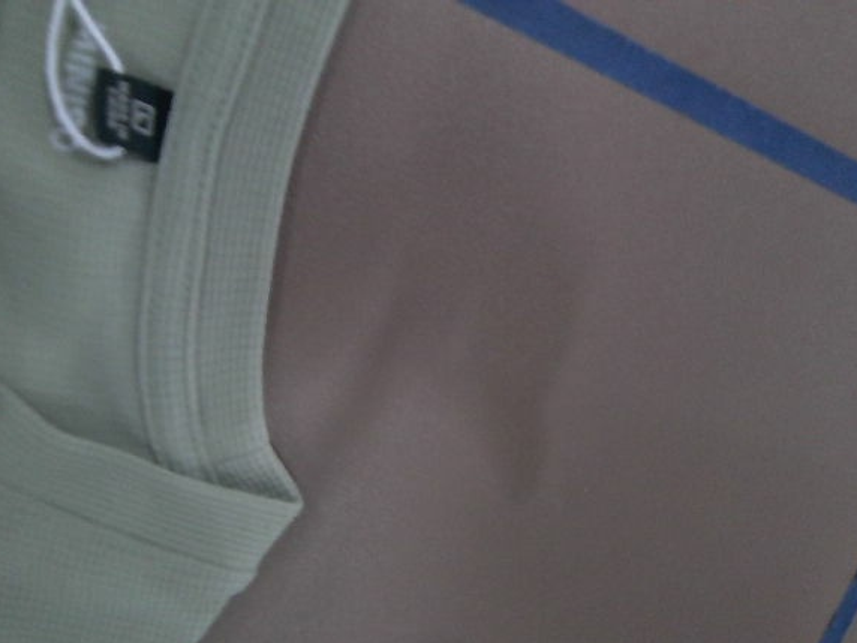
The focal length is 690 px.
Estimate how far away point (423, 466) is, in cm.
18.1
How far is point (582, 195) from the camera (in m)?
0.172
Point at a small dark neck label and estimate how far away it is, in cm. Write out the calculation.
Position in the image: (132, 108)
Edge pixels: (119, 144), (138, 78)
Size in pixels = sqrt((138 - 119)**2 + (144 - 78)**2) = 69 px
Physical size ~ 1.4 cm
Depth = focal length * physical size / size in pixels = 690 * 1.4 / 69 = 14.0 cm
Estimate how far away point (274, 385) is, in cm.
16.4
